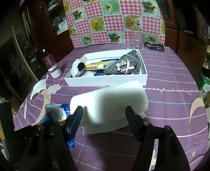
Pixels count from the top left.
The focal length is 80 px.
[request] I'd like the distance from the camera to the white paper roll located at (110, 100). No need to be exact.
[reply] About 0.13 m.
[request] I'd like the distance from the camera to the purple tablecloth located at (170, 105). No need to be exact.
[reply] About 0.15 m.
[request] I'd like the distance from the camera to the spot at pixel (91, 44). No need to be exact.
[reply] About 0.62 m.
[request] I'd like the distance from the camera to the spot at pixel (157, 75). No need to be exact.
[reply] About 0.23 m.
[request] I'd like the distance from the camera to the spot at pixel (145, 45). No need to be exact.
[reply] About 0.39 m.
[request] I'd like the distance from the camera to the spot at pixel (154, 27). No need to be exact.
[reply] About 0.33 m.
